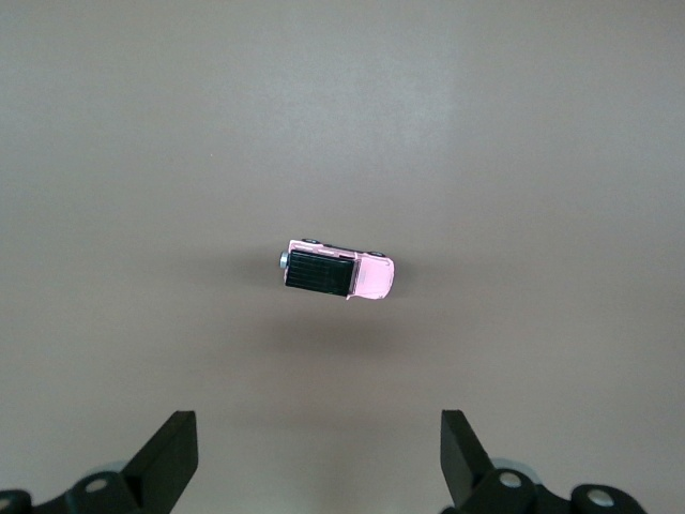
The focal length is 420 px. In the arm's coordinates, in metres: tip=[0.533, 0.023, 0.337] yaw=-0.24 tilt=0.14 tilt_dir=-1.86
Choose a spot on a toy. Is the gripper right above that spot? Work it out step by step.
Toy: pixel (324, 268)
Where the gripper would land: (338, 254)
Error right in the picture: about -0.015 m
Error up in the picture: about -0.014 m
Picture right, in the arm's axes = (cos(yaw), sin(yaw)) = (cos(-0.24), sin(-0.24)) = (0.971, -0.238)
Picture up, in the arm's axes = (-sin(yaw), cos(yaw)) = (0.238, 0.971)
Move = error right * picture right + error up * picture up = -0.015 * (0.971, -0.238) + (-0.014) * (0.238, 0.971) = (-0.018, -0.010) m
New position = tip + move = (0.533, 0.023) + (-0.018, -0.010) = (0.515, 0.013) m
Distance to move = sqrt((-0.018)^2 + (-0.010)^2) = 0.021 m
Lined up (within 0.02 m)? 0.021 >= 0.02, so no
